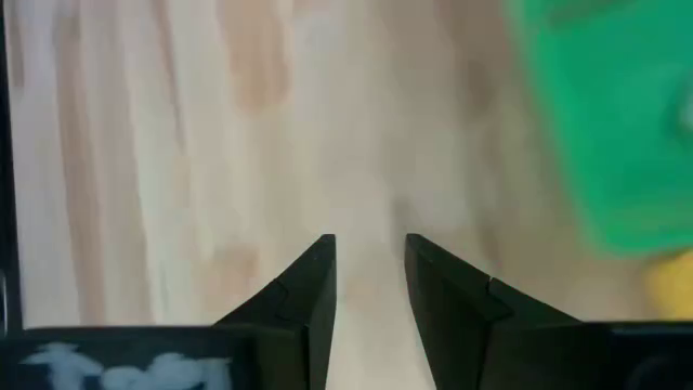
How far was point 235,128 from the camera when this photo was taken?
0.231m

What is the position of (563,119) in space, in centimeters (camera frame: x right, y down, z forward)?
(10.4, -3.5, 16.7)

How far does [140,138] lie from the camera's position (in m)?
0.258

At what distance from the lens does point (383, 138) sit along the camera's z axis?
197mm

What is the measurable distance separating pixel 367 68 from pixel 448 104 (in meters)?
0.052

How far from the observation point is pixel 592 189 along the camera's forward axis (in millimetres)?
161

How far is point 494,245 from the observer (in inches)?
6.86

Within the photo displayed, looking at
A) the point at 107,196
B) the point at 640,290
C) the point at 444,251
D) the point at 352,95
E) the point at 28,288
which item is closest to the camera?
the point at 444,251

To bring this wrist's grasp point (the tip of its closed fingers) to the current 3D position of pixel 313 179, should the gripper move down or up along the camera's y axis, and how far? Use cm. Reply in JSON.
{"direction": "up", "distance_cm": 2.7}

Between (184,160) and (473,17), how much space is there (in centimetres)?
20.1

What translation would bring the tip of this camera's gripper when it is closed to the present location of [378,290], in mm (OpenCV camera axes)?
(8, 35, 82)

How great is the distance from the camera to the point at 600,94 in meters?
0.162

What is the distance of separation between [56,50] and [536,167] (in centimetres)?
38.0

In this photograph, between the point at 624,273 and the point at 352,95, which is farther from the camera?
the point at 352,95

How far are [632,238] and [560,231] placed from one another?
0.092ft

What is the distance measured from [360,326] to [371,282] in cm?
2.5

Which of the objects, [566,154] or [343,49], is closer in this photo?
[566,154]

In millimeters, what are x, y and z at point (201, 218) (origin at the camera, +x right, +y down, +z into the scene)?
(-95, 17, 234)

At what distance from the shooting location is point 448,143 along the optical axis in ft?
0.608

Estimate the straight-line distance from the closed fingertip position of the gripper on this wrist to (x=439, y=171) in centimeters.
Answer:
9.1

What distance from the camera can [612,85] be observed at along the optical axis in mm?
161

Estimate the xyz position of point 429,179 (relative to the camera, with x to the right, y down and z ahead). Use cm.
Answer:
(4.5, -0.7, 18.7)

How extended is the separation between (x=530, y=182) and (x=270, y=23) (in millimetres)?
183

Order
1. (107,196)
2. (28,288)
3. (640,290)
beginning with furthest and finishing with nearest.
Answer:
(28,288)
(107,196)
(640,290)

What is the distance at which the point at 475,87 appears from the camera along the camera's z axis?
7.21 inches

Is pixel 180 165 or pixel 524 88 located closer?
pixel 524 88

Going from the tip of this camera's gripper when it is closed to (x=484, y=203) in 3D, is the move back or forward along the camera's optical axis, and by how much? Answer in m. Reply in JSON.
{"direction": "forward", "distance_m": 0.068}
